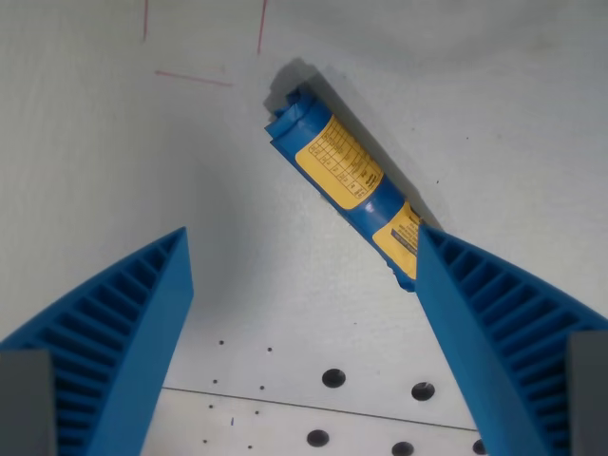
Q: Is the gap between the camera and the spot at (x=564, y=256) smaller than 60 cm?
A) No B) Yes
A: B) Yes
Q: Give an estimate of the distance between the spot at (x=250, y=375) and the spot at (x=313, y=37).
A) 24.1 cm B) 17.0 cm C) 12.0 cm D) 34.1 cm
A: A) 24.1 cm
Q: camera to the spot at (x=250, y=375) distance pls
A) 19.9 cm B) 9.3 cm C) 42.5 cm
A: C) 42.5 cm
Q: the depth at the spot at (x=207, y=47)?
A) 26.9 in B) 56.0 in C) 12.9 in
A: C) 12.9 in
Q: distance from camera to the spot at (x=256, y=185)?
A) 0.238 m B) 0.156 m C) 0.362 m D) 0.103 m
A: C) 0.362 m
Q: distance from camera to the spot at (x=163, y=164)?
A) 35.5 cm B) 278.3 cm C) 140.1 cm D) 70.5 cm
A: A) 35.5 cm
